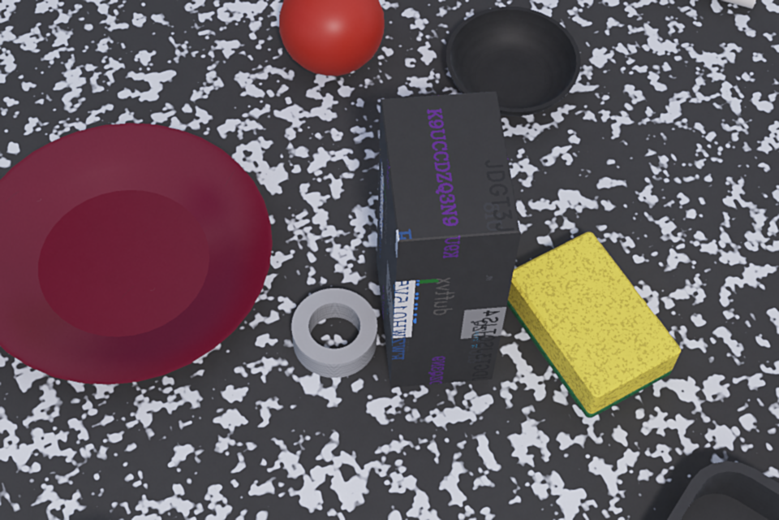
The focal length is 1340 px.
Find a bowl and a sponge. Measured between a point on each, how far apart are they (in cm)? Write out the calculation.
Bowl: pixel (514, 58), depth ≈ 94.9 cm
Sponge: pixel (591, 324), depth ≈ 80.9 cm
Gap across the image ≈ 18.5 cm
Depth gap = 94.9 - 80.9 = 14.0 cm
Distance = √(gap across the image² + depth gap²) = √(18.5² + 14.0²) = 23.2 cm
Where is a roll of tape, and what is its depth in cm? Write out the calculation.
Pixel: (333, 308)
Edges: (334, 288), (334, 377)
Span in the image = 377 - 288 = 89 px
Real span ≈ 5.6 cm
Depth = focal length × real span / span in the image = 1340 × 5.6 / 89 = 84.3 cm
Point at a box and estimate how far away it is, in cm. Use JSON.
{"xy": [444, 236], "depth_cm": 67.4}
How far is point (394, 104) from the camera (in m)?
0.716
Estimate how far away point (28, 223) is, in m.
0.865
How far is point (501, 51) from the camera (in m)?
0.952
